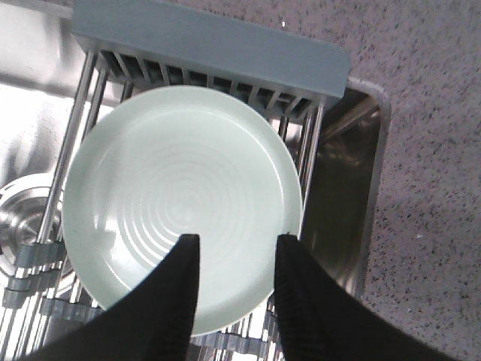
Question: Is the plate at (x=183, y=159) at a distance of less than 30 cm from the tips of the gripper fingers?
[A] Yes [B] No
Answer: A

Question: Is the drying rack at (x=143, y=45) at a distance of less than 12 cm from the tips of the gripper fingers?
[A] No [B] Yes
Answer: A

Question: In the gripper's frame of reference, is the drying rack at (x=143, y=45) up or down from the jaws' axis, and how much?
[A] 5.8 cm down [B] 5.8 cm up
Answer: B

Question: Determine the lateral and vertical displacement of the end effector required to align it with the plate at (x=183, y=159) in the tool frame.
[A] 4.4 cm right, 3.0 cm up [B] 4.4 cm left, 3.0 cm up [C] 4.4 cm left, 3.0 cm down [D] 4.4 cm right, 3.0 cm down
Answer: C

